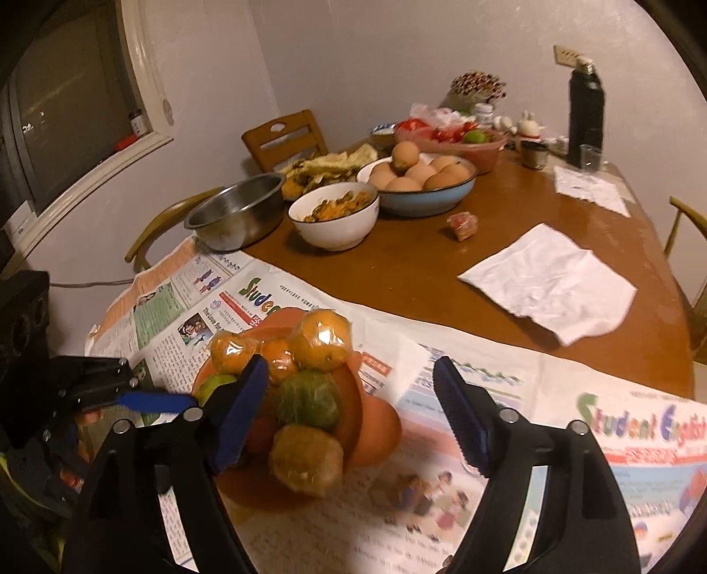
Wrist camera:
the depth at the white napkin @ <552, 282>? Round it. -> 22 centimetres, roughly.
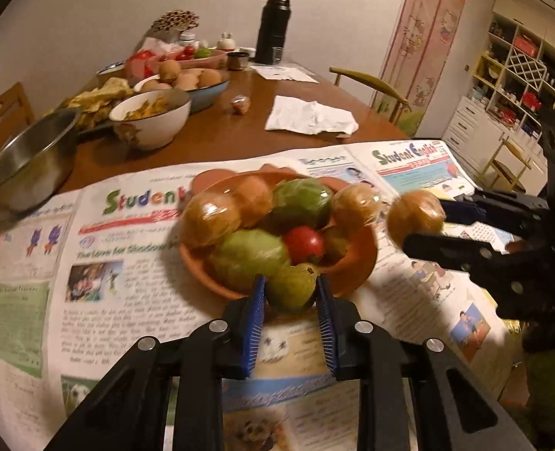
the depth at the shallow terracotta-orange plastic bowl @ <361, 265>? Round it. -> 18 centimetres, roughly.
